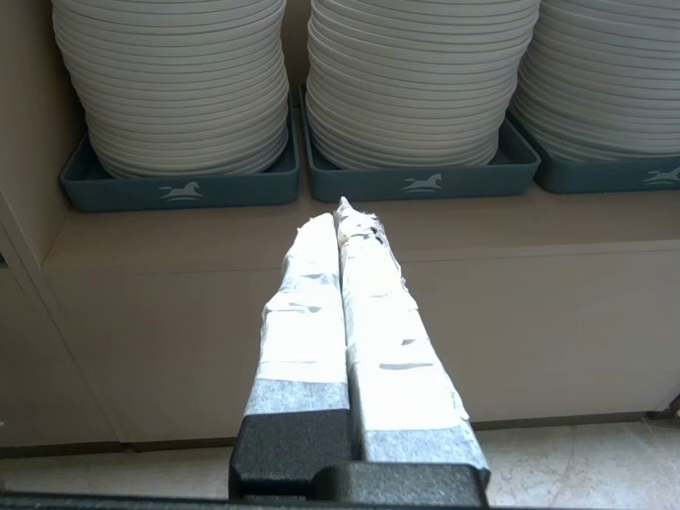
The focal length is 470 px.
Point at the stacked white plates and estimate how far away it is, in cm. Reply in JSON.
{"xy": [179, 73], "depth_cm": 43.6}
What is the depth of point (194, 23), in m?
0.413
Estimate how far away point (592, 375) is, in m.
0.631
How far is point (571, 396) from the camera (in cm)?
66.3
